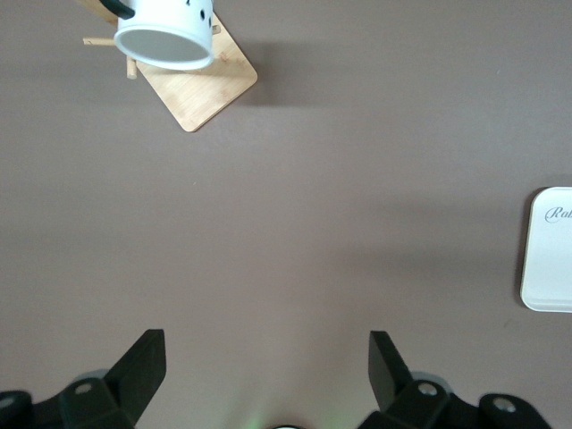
Prompt: Quick one: lateral offset from the jaws to the cup? Measure in inches. Just the number. Positive means right.
Response: -4.2

Prompt: With 2.9 inches more along my pointing direction, would I still be short of the cup? True or false?
Response: true

